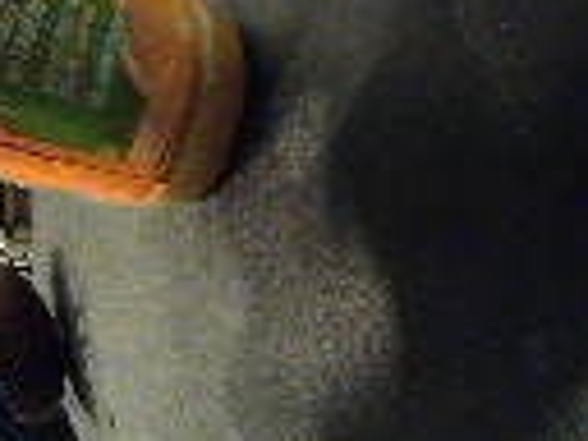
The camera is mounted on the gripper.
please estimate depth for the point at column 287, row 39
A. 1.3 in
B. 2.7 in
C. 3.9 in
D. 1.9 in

C.

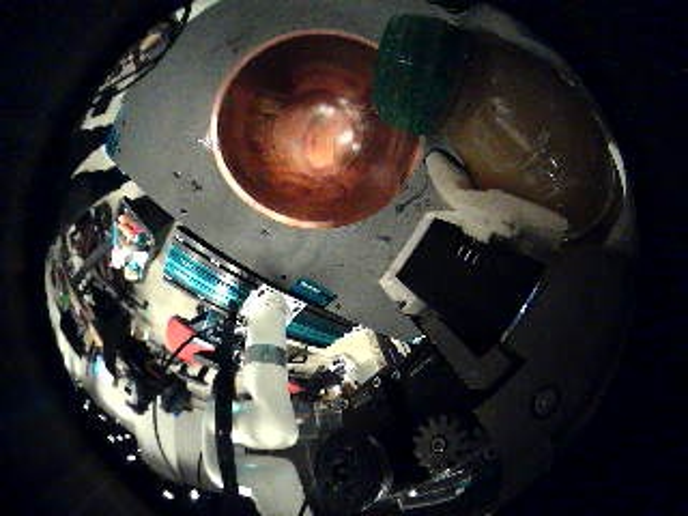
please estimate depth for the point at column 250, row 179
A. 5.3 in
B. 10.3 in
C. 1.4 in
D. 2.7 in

A.

